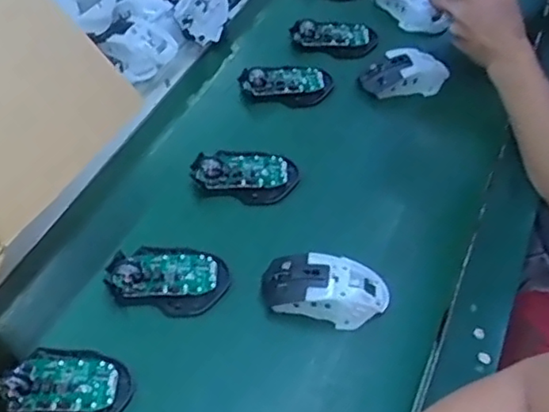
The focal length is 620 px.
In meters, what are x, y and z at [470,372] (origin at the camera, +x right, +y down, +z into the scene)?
(0.171, 0.145, 0.545)

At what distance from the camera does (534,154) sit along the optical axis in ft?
2.170

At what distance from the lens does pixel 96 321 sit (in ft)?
1.845

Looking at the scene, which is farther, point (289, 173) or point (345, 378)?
point (289, 173)

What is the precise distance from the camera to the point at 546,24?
2.801 ft

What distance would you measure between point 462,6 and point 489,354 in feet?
1.322

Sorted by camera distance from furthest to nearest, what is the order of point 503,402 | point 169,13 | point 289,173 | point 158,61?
1. point 169,13
2. point 158,61
3. point 289,173
4. point 503,402

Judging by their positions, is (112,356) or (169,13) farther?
(169,13)

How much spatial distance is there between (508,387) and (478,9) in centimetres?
45.1

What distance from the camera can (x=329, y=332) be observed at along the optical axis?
0.571m

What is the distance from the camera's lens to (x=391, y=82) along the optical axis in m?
0.746

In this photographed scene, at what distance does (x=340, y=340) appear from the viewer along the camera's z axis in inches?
22.39

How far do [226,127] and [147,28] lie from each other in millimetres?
160

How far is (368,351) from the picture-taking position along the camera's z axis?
57.4cm

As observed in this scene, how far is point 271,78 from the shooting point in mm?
759

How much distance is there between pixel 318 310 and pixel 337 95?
0.994 ft

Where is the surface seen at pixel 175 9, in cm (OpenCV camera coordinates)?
(-13.7, -27.2, 84.4)

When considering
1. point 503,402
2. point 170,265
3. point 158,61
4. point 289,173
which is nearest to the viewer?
point 503,402

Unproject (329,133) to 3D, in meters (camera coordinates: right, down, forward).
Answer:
(0.069, -0.090, 0.772)

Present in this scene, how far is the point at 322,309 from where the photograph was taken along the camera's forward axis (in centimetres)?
56.4

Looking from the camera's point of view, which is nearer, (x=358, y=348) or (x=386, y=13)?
(x=358, y=348)

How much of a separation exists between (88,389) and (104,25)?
0.443 m

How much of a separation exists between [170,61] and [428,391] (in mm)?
494
